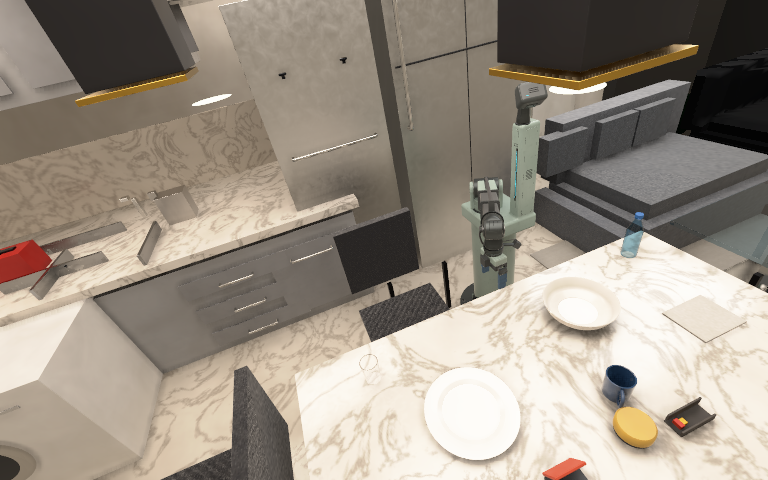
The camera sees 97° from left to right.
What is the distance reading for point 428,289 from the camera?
208.9cm

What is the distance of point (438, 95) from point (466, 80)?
219mm

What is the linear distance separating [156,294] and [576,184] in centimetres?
334.9

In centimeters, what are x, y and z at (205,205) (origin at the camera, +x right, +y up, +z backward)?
(-145.0, 28.0, -275.3)

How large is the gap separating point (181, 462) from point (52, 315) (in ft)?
3.77

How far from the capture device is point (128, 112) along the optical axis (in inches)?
119.93

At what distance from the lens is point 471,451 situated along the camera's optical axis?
105.8cm

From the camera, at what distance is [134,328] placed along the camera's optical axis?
2.31 meters

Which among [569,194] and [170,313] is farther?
[569,194]

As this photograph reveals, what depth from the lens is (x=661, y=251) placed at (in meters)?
1.61

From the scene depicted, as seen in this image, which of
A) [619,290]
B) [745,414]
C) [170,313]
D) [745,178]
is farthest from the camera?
[745,178]

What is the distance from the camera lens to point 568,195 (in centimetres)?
294.5

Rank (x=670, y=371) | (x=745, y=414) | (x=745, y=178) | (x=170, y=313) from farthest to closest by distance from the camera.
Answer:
1. (x=745, y=178)
2. (x=170, y=313)
3. (x=670, y=371)
4. (x=745, y=414)

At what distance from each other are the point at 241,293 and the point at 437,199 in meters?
1.64

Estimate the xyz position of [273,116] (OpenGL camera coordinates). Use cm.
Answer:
(-65.5, 73.2, -201.0)

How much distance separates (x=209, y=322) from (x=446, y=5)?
2.61 metres

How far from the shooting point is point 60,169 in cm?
263.9

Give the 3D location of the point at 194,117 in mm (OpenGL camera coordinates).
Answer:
(-1545, 999, -2764)

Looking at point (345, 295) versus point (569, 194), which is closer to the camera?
point (345, 295)

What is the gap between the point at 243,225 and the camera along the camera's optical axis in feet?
7.68

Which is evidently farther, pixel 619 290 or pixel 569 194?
pixel 569 194

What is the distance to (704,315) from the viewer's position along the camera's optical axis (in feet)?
4.25

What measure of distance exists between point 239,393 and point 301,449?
97.5cm
